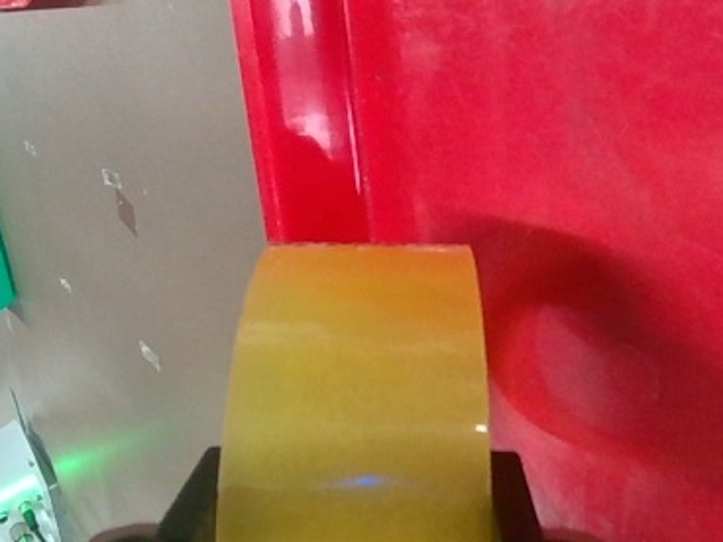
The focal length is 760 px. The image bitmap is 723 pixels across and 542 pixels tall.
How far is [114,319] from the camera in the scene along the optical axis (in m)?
0.609

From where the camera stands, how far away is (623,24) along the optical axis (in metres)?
0.161

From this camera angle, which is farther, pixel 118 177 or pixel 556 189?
pixel 118 177

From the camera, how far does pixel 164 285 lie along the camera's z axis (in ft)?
1.591

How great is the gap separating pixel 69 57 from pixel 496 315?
392mm

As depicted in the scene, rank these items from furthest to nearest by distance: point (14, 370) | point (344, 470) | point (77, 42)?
point (14, 370)
point (77, 42)
point (344, 470)

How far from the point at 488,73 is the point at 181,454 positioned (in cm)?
44.1

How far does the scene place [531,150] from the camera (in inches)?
7.71

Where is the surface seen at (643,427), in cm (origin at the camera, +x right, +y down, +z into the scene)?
(7.3, 4.0, 19.4)

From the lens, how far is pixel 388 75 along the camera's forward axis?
0.234 m

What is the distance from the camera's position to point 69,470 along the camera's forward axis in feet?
3.347

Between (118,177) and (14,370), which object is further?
(14,370)

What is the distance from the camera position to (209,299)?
1.404 feet

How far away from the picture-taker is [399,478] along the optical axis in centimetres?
13.9

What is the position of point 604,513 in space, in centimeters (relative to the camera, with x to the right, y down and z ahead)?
(6.9, 6.9, 21.7)

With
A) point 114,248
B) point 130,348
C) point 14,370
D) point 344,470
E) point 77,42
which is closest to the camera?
point 344,470

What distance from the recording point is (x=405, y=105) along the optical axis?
233 millimetres

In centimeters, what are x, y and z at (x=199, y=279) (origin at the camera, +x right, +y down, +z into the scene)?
(-8.9, 0.4, 43.1)

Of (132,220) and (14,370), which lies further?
(14,370)

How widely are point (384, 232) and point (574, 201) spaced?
88 mm

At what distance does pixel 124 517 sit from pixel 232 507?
0.742 m
